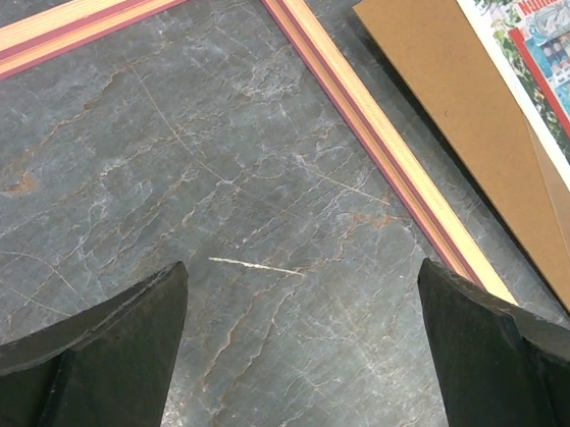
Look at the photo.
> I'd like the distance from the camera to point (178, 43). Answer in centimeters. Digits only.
34.9
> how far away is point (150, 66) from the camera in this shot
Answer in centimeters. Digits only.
34.0
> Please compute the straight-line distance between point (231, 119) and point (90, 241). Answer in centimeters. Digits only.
13.3
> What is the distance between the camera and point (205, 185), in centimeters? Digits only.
32.6
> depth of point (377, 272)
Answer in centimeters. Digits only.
33.2
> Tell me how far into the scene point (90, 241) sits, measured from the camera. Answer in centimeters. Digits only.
30.4
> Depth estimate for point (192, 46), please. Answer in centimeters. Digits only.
35.0
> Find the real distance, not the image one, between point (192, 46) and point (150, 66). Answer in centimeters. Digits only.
3.6
